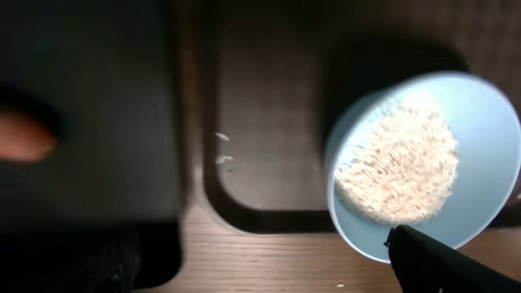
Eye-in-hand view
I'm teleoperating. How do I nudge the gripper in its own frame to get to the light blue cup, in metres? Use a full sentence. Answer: Your fingertips get to the light blue cup if you move the hand 0.136 m right, 0.017 m up and 0.084 m forward.
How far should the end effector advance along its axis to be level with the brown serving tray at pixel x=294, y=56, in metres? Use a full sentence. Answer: Along where the gripper points, the separation between its tips and the brown serving tray is 0.107 m.
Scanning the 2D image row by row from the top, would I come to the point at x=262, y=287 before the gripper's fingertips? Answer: No.
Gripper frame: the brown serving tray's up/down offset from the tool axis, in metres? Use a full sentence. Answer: Viewed through the wrist-mounted camera, the brown serving tray is displaced vertically from the gripper's boresight by 0.050 m up.
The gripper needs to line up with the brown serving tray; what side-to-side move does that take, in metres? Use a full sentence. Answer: The left-right offset of the brown serving tray with respect to the end effector is 0.021 m right.
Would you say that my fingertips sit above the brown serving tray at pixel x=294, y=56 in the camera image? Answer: No.
